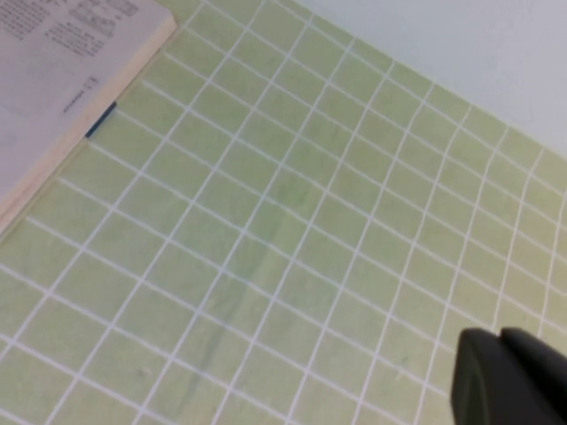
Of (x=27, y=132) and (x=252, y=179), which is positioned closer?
(x=27, y=132)

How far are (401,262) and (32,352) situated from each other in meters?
0.298

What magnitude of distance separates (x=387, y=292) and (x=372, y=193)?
0.311 ft

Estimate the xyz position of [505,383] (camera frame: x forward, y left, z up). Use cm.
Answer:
(9.1, -3.7, -2.7)

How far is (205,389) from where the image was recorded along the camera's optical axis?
0.374 m

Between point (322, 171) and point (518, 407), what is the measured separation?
1.338 feet

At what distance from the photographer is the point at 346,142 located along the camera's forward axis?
0.507 m

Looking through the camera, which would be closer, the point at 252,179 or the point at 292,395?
the point at 292,395

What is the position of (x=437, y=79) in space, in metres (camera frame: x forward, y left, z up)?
(0.564, -0.162, 0.151)

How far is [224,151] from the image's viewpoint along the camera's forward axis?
0.458m

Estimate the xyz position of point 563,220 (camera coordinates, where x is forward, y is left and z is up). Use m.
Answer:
(0.561, -0.292, 0.003)

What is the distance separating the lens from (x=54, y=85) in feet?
1.356

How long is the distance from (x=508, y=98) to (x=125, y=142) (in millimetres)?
384

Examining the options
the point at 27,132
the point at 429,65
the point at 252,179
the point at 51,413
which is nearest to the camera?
the point at 51,413

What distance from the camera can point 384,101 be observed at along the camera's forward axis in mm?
539

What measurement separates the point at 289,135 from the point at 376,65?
5.23 inches

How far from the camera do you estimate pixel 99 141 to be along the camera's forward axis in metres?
0.423

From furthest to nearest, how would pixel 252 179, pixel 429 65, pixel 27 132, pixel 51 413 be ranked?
pixel 429 65 → pixel 252 179 → pixel 27 132 → pixel 51 413

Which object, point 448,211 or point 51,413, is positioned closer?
point 51,413

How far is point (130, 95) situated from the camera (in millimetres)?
449

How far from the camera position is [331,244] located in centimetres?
45.6

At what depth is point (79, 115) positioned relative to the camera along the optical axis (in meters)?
0.409

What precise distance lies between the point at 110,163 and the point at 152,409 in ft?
0.612
